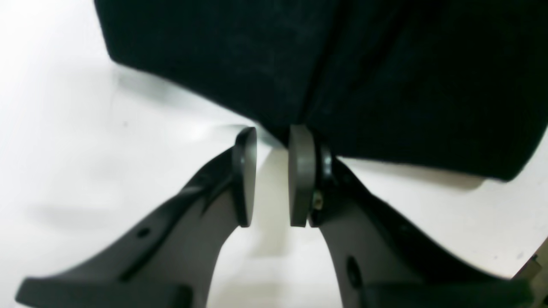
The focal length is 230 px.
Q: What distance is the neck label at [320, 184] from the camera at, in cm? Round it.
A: No neck label visible
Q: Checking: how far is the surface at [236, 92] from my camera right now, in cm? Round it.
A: 11 centimeters
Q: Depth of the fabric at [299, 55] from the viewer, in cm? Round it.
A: 11 centimeters
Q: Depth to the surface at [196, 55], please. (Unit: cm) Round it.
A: 11 centimeters
